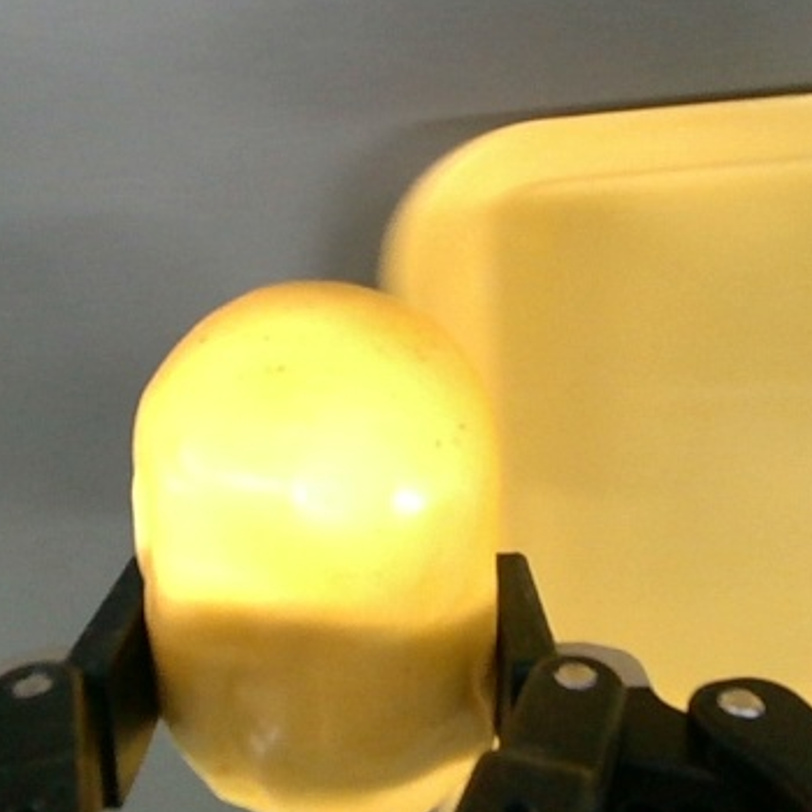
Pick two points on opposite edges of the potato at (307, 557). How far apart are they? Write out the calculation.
Real size ≈ 5.2 cm
Edges: (138, 557), (493, 557)
Apparent size = 493 − 138 = 355 px
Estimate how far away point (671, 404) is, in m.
0.250
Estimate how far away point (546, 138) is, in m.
0.202
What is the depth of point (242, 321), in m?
0.131
